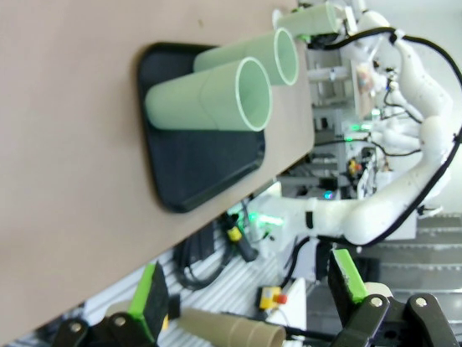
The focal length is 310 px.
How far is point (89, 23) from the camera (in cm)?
33.4
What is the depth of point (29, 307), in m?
0.26
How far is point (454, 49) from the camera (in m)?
3.19
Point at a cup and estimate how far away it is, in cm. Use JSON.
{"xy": [226, 97], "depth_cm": 32.6}
